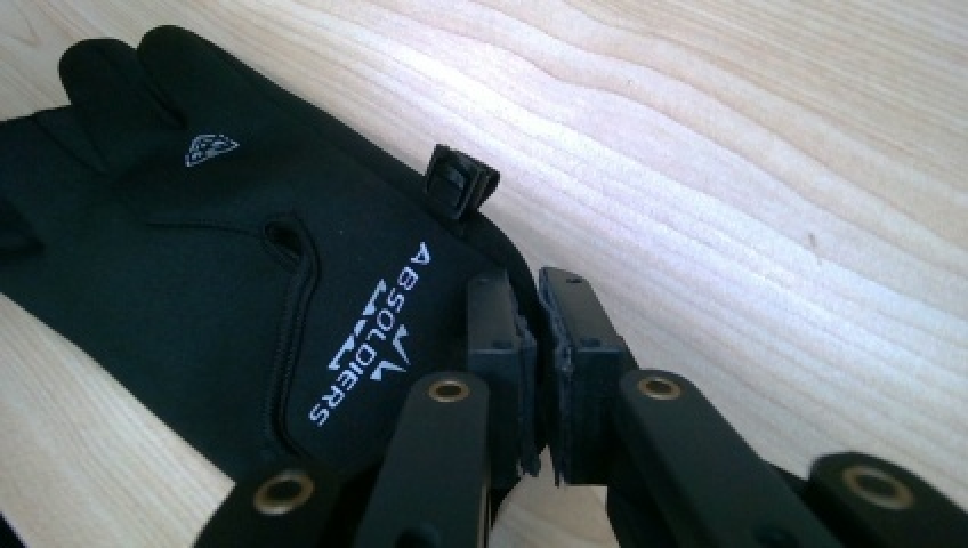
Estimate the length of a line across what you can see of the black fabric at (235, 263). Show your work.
Actual size ≈ 10.7 cm
Opposite edges: (134, 391), (346, 126)
Size in the image = √((346 − 134)² + (391 − 126)²) = 339 px
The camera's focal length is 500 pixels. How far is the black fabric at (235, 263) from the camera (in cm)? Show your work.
Depth = focal length × actual size ÷ size in the image = 500 × 10.7 ÷ 339 = 15.8 cm
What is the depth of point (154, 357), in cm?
14.5
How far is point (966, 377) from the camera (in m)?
0.131
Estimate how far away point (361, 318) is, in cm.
12.5
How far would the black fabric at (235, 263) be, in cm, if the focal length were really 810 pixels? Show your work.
Depth = focal length × actual size ÷ size in the image = 810 × 10.7 ÷ 339 = 25.6 cm
